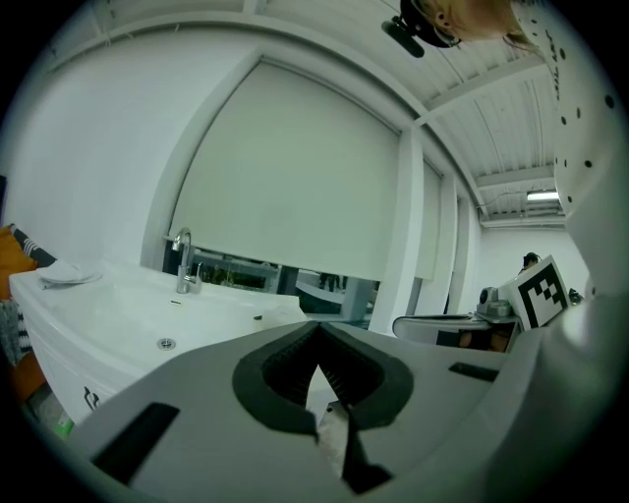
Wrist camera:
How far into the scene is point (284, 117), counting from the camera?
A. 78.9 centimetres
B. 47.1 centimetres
A
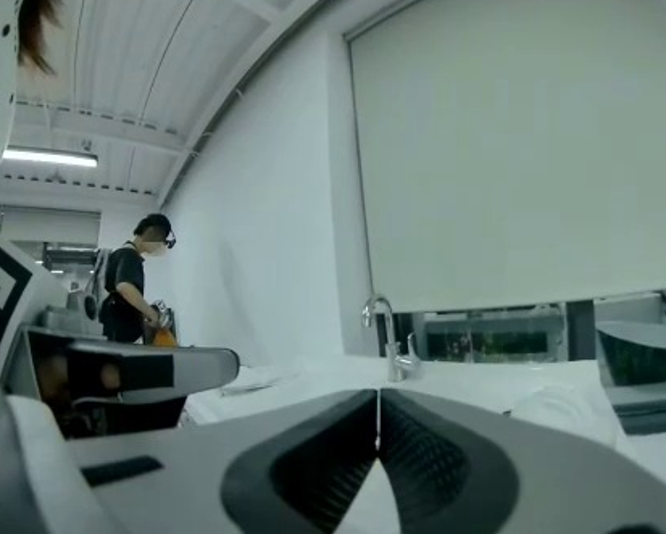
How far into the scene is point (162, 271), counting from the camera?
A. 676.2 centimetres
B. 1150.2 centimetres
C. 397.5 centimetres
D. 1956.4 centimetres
C
